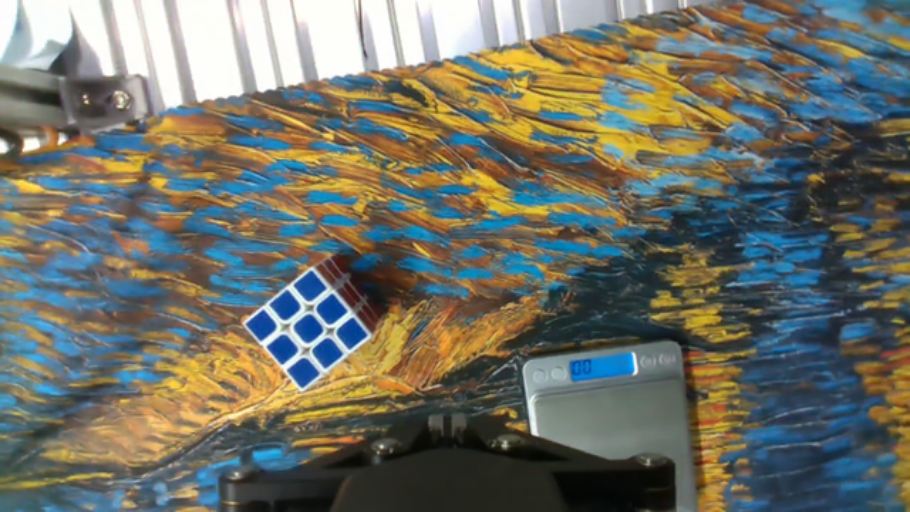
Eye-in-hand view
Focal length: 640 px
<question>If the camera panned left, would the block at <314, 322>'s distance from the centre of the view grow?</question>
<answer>no</answer>
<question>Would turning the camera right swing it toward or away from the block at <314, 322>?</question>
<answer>away from</answer>
